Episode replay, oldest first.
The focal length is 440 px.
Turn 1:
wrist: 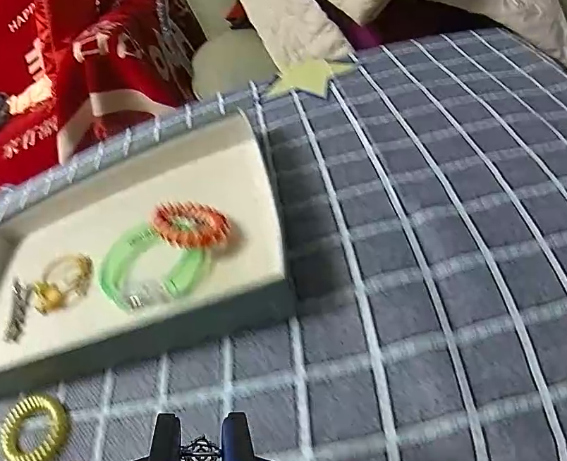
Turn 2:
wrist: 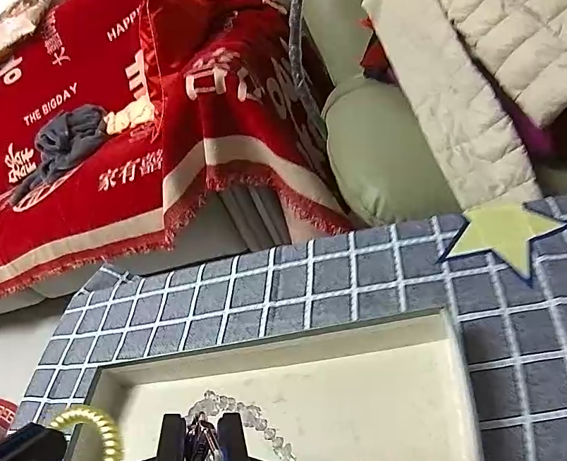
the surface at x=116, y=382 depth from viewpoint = 34.5 cm
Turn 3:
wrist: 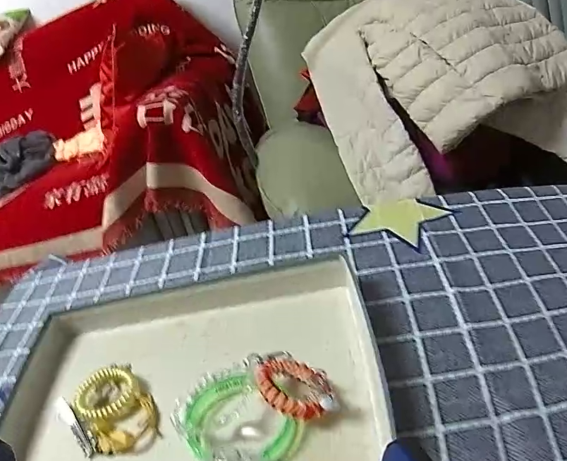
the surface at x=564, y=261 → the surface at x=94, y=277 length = 51.4 cm
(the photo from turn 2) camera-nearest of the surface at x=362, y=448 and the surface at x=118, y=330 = the surface at x=362, y=448
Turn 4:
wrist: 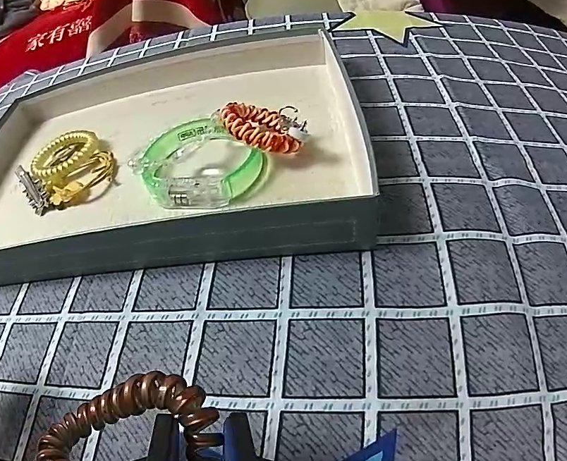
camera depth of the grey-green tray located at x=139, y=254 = 21.2 cm
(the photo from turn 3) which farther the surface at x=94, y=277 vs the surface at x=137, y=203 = the surface at x=137, y=203
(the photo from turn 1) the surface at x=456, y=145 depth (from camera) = 30.9 cm
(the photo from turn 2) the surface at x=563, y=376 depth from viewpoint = 23.2 cm
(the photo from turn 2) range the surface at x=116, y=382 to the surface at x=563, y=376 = 35.8 cm
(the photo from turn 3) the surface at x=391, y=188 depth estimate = 64.7 cm
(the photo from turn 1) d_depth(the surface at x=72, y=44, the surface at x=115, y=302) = 59.5 cm
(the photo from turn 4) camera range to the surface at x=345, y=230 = 20.3 cm
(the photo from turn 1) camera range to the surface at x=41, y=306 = 29.6 cm
